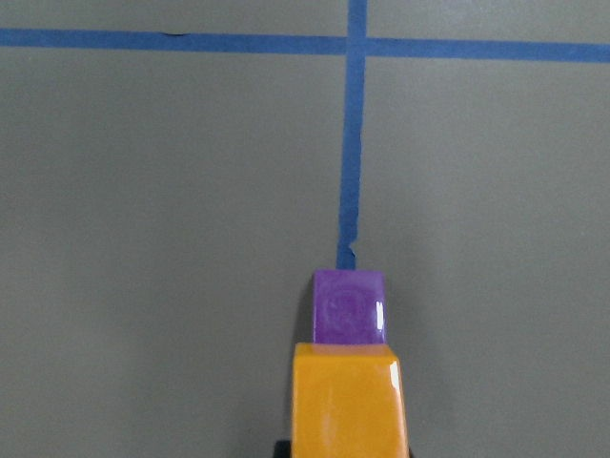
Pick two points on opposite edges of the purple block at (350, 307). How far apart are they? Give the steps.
Real size ≈ 3.1 cm
Opposite edges: (313, 307), (385, 307)
Size in pixels = 385 - 313 = 72 px
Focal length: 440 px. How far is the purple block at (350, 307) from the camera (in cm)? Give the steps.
Distance = focal length · real size / size in pixels = 440 · 3.1 / 72 = 18.9 cm
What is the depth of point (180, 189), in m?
0.227
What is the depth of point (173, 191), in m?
0.227
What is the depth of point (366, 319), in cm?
18.7
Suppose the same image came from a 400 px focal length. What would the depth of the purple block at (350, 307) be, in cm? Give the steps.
Distance = focal length · real size / size in pixels = 400 · 3.1 / 72 = 17.2 cm
